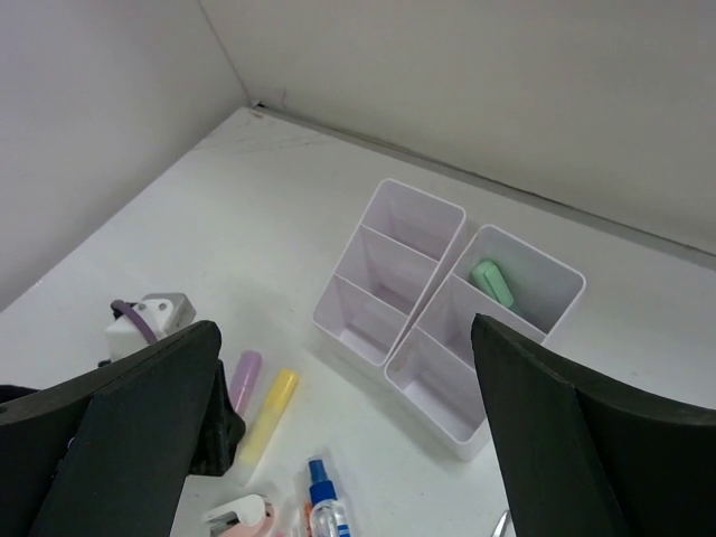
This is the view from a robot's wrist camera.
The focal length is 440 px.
Which of these two is further from the camera: the spot at pixel [600, 512], the spot at pixel [161, 274]? Reply in plain English. Of the spot at pixel [600, 512] and the spot at pixel [161, 274], the camera is farther from the spot at pixel [161, 274].
In this picture, how far from the camera is the spot at pixel [273, 177]? A rough figure will do. Reply in plain English. The photo places the spot at pixel [273, 177] at a depth of 68 cm.
From the camera, how far is the spot at pixel [670, 75]? A rough figure will do. Reply in plain English. The spot at pixel [670, 75] has a depth from the camera of 37 cm.
How far into the scene is the spot at pixel [656, 261], counting from the camera? A rough figure will do. Reply in plain English. From the viewpoint of this photo, the spot at pixel [656, 261] is 46 cm away.
How far does the camera sit from the spot at pixel [145, 302]? A rough figure will do. Reply in plain English. Looking through the camera, the spot at pixel [145, 302] is about 36 cm away.
